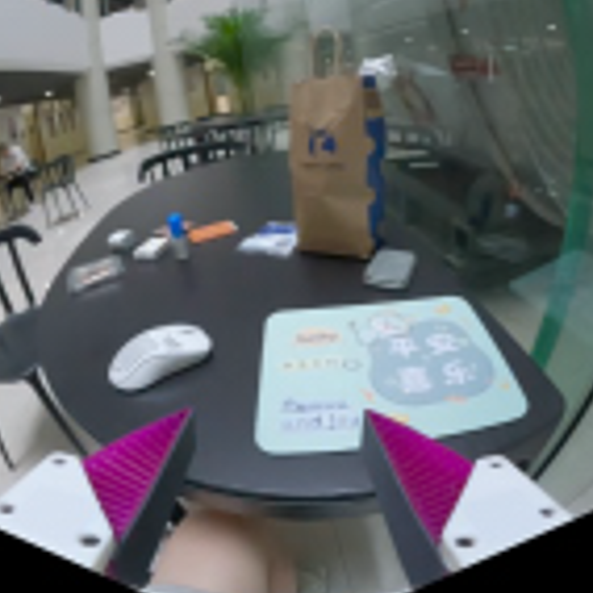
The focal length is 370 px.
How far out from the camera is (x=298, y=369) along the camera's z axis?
38.2cm

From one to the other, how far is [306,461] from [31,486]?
0.792 feet

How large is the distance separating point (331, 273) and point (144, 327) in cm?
28.6

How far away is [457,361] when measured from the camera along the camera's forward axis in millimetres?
363

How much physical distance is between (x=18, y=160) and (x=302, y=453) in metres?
6.28

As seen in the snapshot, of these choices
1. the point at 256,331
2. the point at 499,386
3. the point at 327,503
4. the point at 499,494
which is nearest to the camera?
the point at 499,494

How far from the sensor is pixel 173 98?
5.96 meters

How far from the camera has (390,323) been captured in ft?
1.42

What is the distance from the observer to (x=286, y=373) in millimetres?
377

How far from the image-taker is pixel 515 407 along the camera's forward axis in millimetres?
295

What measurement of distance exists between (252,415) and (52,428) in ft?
4.78

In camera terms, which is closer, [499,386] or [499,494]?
[499,494]

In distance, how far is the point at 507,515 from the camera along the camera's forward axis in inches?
2.73

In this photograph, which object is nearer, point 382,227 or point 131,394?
point 131,394

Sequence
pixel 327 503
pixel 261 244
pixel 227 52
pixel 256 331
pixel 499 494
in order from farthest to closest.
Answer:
pixel 227 52 > pixel 261 244 > pixel 256 331 > pixel 327 503 > pixel 499 494

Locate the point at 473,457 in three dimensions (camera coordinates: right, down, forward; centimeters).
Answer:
(15.2, 13.7, 26.2)

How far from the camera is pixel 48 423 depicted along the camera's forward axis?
4.186ft

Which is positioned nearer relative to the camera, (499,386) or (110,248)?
(499,386)

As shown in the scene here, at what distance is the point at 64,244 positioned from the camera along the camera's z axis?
3146mm

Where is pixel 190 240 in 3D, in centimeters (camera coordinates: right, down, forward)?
(-21.8, -11.5, 72.3)

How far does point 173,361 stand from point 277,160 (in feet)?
3.86

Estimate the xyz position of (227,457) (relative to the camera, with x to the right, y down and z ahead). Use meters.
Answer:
(-0.058, 0.139, 0.291)

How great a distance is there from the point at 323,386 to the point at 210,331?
6.68 inches
